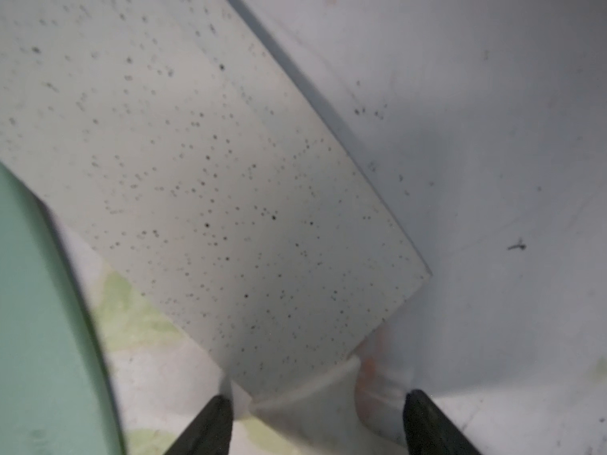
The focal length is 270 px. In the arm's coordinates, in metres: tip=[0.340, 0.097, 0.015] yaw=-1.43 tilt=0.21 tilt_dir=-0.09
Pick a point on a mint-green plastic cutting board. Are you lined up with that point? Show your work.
Mint-green plastic cutting board: at (20, 414)
Where the gripper would land: (321, 400)
Error right in the picture ≈ -0.101 m
Error up in the picture ≈ -0.001 m
Picture right, in the arm's axes = (cos(yaw), sin(yaw)) = (cos(-1.43), sin(-1.43)) = (0.140, -0.990)
Picture up, in the arm's axes = (-sin(yaw), cos(yaw)) = (0.990, 0.140)
Move = error right · picture right + error up · picture up = -0.101 · (0.140, -0.990) + (-0.001) · (0.990, 0.140) = (-0.015, 0.100) m
Goal = tip + move = (0.340, 0.097) + (-0.015, 0.100) = (0.325, 0.197) m
Distance to move = √((-0.015)² + 0.100²) = 0.101 m
Lined up (within 0.02 m)? 0.101 ≥ 0.02, so no
